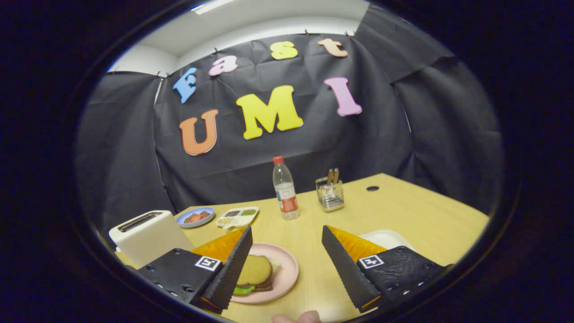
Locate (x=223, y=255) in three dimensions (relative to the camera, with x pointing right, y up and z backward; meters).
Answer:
(-0.051, -0.079, -0.077)

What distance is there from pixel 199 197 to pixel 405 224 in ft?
3.550

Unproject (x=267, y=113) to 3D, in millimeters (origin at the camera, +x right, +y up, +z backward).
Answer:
(-139, 342, -809)

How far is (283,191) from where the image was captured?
433 millimetres

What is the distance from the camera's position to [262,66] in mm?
758

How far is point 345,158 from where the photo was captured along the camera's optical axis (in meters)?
0.823

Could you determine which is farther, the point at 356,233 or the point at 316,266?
the point at 356,233

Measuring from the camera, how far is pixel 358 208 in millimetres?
407

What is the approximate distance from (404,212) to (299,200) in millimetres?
420

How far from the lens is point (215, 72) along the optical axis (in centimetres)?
74.5

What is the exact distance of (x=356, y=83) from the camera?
2.450 ft

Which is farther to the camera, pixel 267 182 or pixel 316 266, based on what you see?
pixel 267 182

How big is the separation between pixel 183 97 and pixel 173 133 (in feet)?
1.113

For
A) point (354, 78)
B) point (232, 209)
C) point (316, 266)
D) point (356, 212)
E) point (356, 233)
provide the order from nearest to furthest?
point (316, 266) → point (356, 233) → point (356, 212) → point (232, 209) → point (354, 78)

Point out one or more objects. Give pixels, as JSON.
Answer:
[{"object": "greens", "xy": [242, 290]}, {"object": "pink plate", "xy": [287, 273]}]

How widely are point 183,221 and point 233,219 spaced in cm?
29.2

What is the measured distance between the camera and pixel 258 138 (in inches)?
32.39

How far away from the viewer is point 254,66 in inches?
29.76
